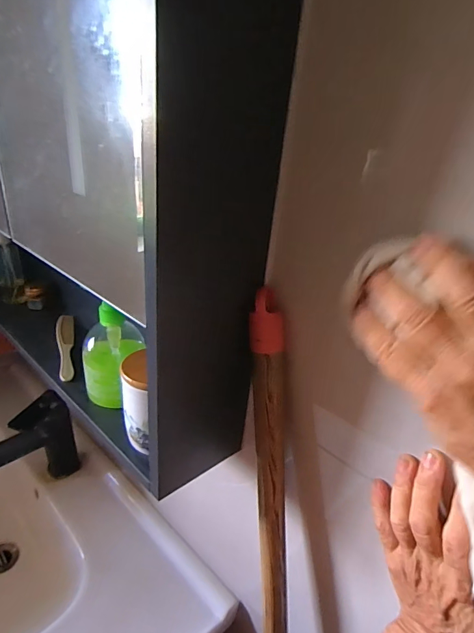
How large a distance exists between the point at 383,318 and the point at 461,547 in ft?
0.51

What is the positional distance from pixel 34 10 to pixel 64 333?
0.40 metres

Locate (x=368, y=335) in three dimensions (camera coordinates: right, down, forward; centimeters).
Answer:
(8.3, 1.4, 27.0)

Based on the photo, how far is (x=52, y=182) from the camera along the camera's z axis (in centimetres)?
35.4

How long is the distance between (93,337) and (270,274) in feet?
0.71

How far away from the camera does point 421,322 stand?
9.45 inches

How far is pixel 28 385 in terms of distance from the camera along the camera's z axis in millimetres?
1066

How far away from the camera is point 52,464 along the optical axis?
27.42 inches

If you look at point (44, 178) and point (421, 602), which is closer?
point (421, 602)

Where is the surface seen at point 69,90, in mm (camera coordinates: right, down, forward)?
(-119, -155, 301)

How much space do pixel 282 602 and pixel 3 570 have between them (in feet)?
1.90

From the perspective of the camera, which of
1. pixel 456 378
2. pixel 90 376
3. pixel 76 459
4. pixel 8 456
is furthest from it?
pixel 76 459

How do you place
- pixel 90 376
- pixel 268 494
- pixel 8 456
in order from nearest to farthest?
pixel 268 494 < pixel 90 376 < pixel 8 456

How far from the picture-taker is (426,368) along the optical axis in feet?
0.80

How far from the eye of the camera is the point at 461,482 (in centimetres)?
25.7

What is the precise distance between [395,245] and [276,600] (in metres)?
0.36

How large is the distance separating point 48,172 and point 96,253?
0.09 m

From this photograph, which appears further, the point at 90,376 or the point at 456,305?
the point at 90,376

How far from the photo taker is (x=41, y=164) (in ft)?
1.19

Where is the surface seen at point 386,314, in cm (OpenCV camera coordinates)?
(9.2, 0.1, 26.7)

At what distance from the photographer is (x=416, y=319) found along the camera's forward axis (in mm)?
242

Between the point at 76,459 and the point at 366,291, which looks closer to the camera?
the point at 366,291

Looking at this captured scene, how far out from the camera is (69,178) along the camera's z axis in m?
0.33
